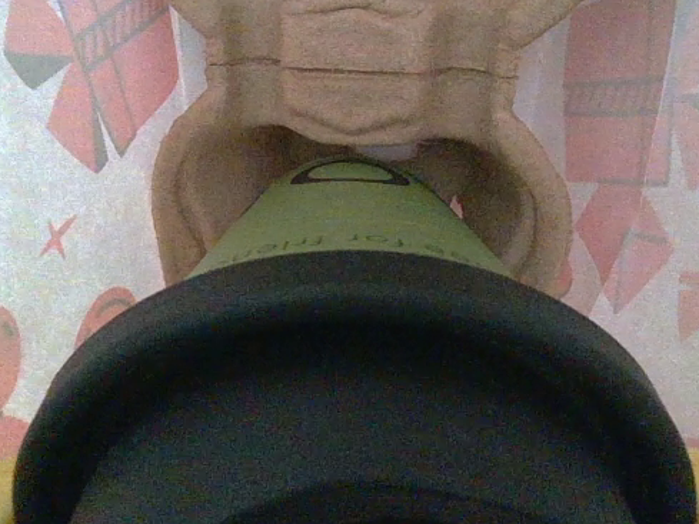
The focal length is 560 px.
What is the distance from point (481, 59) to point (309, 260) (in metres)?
0.07

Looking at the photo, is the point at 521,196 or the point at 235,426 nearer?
the point at 235,426

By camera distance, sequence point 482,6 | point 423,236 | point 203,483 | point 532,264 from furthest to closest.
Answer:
1. point 532,264
2. point 482,6
3. point 423,236
4. point 203,483

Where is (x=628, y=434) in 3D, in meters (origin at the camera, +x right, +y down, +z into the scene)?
(0.031, 0.019, 0.063)

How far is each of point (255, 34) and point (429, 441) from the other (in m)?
0.09

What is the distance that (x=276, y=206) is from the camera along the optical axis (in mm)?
97

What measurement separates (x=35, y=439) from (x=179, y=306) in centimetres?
2.3

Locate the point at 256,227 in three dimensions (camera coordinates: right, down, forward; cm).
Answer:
(-1.4, -0.5, 8.6)

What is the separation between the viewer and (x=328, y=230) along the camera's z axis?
0.08m

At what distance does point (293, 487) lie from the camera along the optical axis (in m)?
0.05

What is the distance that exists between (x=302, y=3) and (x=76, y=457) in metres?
0.09

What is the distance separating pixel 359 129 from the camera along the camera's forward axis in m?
0.12

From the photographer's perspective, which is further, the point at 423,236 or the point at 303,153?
the point at 303,153

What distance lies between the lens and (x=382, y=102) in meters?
0.11

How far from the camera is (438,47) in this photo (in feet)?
0.36

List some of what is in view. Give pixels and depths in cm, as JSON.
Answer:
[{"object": "takeout coffee", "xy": [353, 366], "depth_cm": 5.5}, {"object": "brown pulp cup carrier", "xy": [365, 52], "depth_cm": 10.9}]

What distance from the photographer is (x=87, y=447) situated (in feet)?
0.21

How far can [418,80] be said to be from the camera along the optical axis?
111 millimetres
